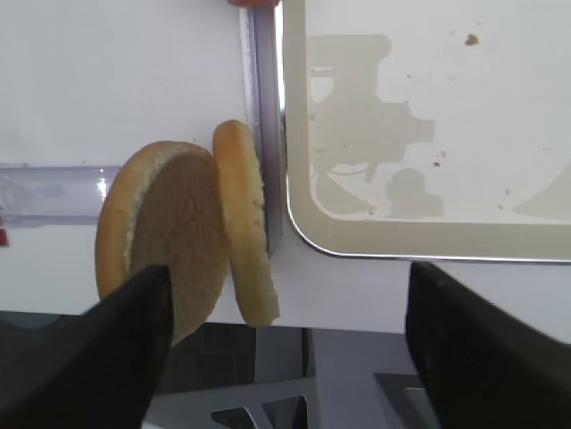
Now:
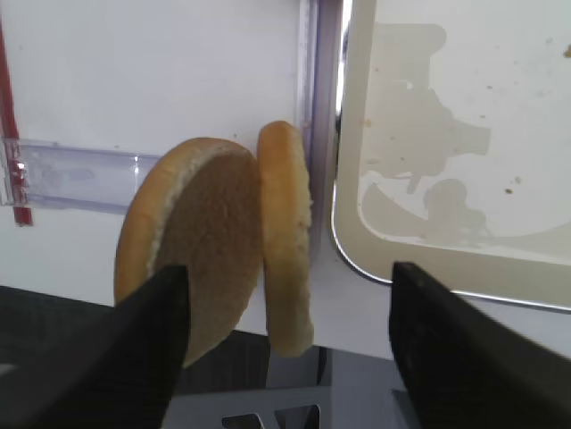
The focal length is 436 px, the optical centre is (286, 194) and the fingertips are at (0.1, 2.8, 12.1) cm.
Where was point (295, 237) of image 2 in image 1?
[251, 214]
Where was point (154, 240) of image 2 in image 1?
[128, 231]
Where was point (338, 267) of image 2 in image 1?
[301, 250]
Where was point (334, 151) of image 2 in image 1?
[282, 143]
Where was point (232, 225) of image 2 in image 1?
[199, 218]
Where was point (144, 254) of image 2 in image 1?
[121, 244]
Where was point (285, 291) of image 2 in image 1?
[247, 263]
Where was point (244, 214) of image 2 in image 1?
[209, 208]
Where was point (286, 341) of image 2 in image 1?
[253, 311]
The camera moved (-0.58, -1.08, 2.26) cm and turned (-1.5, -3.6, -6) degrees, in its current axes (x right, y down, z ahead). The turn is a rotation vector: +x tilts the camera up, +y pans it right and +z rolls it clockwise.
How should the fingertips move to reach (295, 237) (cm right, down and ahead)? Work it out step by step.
Match in image 1: (251, 214)
Lens distortion: small
Without the rotation = (251, 214) rotated by (1.5, 3.6, 6) degrees = (277, 200)
Disparity in y = 200 - 237 = -37 px
Pixels from centre = 200 - 194 = 6 px
Depth = (focal length * move down - pixels from centre * move ahead) / disparity = (436 * (-1.08) - 6 * 2.26) / (-37) = (-470.88 - 13.56) / (-37) = -484.44 / (-37) = 13.1 cm
Right of the camera = (x - centre x) * depth / focal length = (295 - 286) * 13.1 / 436 = 0.3 cm
Down from the camera = (y - centre y) * depth / focal length = (237 - 194) * 13.1 / 436 = 1.3 cm
Offset = (right, down, depth) - fingertips = (0.3, 1.3, 13.1) - (0.1, 2.8, 12.1) = (0.2, -1.5, 1.0) cm
Between the fingers? maybe
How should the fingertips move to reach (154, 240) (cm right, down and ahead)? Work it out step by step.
Match in image 1: (128, 231)
Lens distortion: small
Without the rotation = (128, 231) rotated by (1.5, 3.6, 6) degrees = (156, 204)
Disparity in y = 204 - 240 = -36 px
Pixels from centre = 204 - 194 = 10 px
Depth = (focal length * move down - pixels from centre * move ahead) / disparity = (436 * (-1.08) - 10 * 2.26) / (-36) = (-470.88 - 22.6) / (-36) = -493.48 / (-36) = 13.7 cm
Right of the camera = (x - centre x) * depth / focal length = (154 - 286) * 13.7 / 436 = -4.1 cm
Down from the camera = (y - centre y) * depth / focal length = (240 - 194) * 13.7 / 436 = 1.4 cm
Offset = (right, down, depth) - fingertips = (-4.1, 1.4, 13.7) - (0.1, 2.8, 12.1) = (-4.2, -1.4, 1.6) cm
Between the fingers? no
